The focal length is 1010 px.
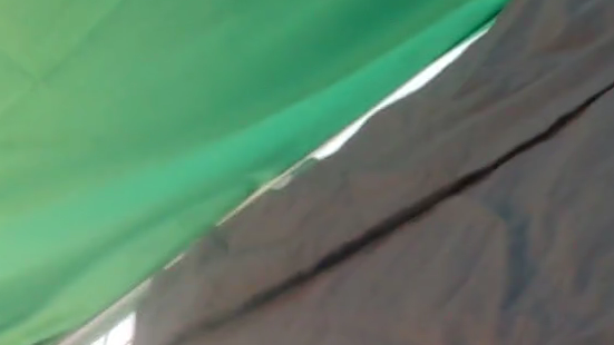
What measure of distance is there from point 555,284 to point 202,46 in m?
0.354

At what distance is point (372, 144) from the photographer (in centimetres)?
67.6

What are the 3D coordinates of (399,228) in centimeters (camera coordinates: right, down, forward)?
(5.3, 3.2, 57.6)

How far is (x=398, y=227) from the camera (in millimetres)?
576

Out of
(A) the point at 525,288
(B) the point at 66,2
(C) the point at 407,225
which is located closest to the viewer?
(A) the point at 525,288

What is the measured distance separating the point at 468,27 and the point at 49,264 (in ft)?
1.196

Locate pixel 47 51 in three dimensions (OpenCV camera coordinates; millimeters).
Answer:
(-176, -83, 716)

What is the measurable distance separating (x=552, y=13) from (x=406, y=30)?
0.395 ft

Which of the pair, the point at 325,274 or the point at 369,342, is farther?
the point at 325,274

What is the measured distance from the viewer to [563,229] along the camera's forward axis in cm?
45.5

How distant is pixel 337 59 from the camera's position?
71.1 centimetres

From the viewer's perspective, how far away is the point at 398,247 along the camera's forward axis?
559 mm

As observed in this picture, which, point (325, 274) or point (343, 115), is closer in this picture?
point (325, 274)

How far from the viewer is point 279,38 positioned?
69.6 cm

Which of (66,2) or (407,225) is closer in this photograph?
(407,225)

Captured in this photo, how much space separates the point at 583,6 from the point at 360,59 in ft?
0.587

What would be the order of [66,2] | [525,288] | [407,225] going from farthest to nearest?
[66,2] → [407,225] → [525,288]

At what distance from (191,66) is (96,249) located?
17.1 cm

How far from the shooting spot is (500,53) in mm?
631

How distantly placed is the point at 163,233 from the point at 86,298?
0.087 m

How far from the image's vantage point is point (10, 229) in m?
0.793

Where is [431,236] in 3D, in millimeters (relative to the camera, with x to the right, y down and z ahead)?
(67, 35, 540)

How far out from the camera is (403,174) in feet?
1.993
